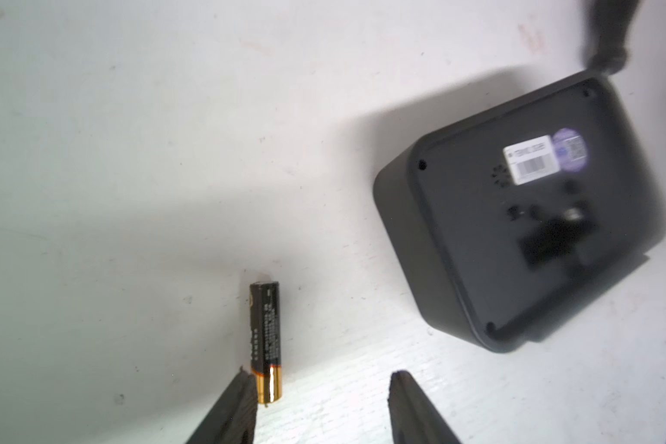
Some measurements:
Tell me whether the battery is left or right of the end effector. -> left
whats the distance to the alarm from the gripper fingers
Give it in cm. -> 12.2
